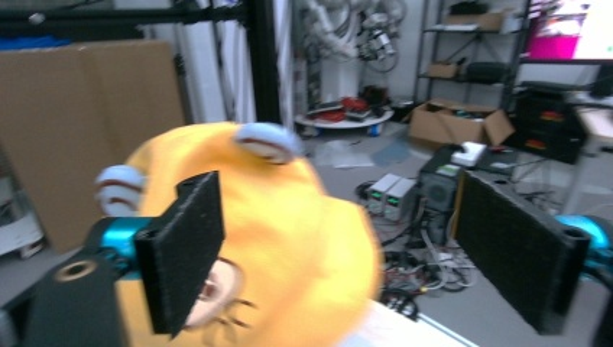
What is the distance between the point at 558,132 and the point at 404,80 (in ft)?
4.465

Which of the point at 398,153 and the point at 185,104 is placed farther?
the point at 398,153

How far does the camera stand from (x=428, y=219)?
1441 mm

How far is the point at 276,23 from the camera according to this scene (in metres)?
1.096

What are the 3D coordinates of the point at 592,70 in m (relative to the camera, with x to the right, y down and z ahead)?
(1.973, -0.711, 2.158)

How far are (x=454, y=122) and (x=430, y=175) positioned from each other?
1077 millimetres

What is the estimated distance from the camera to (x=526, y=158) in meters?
2.267

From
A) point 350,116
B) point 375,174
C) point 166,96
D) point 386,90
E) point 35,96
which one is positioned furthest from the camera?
point 386,90

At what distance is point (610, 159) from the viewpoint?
132.0 centimetres

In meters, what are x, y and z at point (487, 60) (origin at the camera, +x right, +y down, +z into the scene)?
(1.568, -0.977, 2.694)

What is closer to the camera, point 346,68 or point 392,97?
point 346,68

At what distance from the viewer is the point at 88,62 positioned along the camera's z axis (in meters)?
1.305

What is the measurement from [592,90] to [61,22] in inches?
72.10

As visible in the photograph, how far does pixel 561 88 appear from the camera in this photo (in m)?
2.117

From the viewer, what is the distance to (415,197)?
145.1cm

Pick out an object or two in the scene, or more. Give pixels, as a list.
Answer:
- hat (289, 239)

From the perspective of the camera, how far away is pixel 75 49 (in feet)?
4.142

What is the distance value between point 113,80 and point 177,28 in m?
0.398
